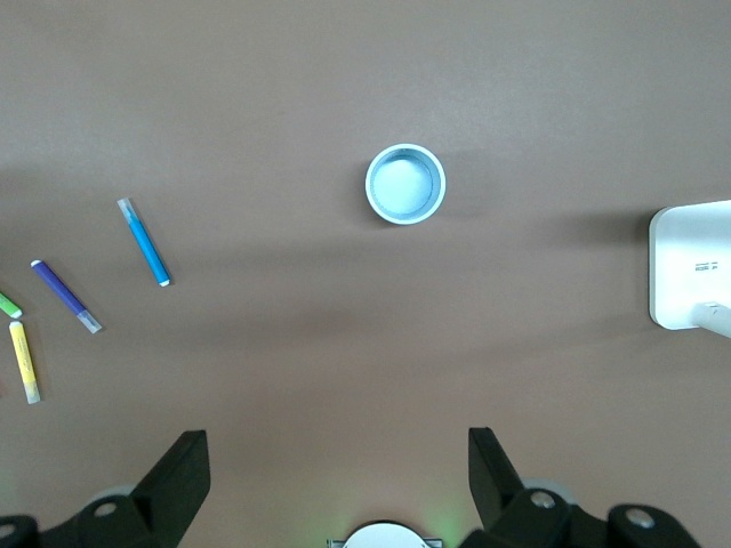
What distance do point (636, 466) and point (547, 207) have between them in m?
0.426

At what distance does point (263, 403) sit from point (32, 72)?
0.552 m

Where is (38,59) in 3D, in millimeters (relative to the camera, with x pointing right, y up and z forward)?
(-433, 284, 576)

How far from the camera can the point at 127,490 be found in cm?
72.1

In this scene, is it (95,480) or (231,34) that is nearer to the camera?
(231,34)

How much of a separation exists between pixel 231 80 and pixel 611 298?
1.944 ft

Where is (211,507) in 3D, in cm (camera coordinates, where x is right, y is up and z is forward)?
(-25.7, -38.2, 72.1)

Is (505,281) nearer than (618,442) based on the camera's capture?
Yes

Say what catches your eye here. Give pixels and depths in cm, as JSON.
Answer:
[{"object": "blue cup", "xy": [406, 183], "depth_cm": 57.6}]

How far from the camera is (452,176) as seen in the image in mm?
587

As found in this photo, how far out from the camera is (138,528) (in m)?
0.096

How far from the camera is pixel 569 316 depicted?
2.039 ft

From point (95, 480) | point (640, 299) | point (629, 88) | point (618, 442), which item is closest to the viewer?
point (629, 88)

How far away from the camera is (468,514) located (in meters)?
0.701

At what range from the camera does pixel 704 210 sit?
1.877ft

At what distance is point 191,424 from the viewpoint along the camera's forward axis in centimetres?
68.8

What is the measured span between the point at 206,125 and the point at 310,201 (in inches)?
6.69

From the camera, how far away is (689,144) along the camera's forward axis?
563mm
